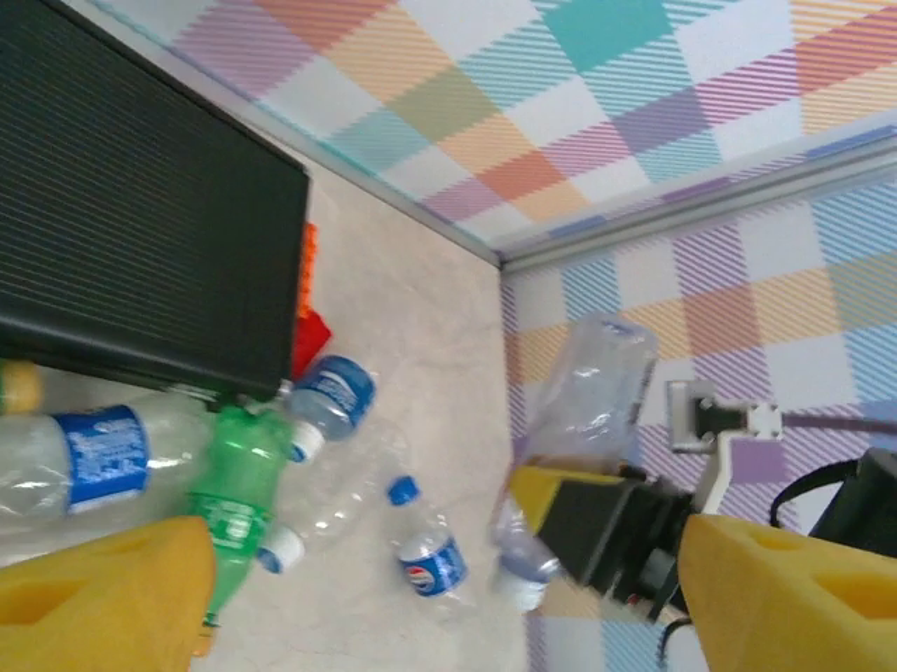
### To put the blue-capped bottle seen at (428, 553) where the white cap seen at (282, 549) is, should it go right or left in the photo? Return JSON.
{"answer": "left"}

### Centring the green bottle seen at (231, 496) horizontally in the frame: does it need to travel right or left? Return JSON.
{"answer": "right"}

### The green bottle seen at (231, 496) stays put while the blue-capped bottle seen at (428, 553) is moved to it. Is that move closer to the camera or farther from the camera? Return JSON.
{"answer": "closer"}

### Is the width of the blue-capped bottle seen at (428, 553) greater than 4 cm? Return JSON.
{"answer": true}

